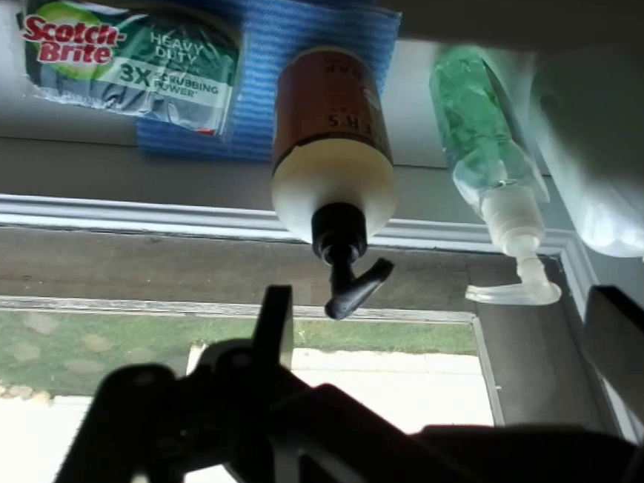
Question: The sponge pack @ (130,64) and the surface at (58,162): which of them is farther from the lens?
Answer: surface at (58,162)

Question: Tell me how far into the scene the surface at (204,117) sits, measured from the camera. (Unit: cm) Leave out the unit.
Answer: 35.2

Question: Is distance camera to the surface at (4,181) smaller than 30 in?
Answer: yes

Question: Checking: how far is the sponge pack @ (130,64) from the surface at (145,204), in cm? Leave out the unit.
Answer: 9.4

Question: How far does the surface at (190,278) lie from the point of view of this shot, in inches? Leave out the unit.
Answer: 18.3

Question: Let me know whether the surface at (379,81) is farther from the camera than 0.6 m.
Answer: no

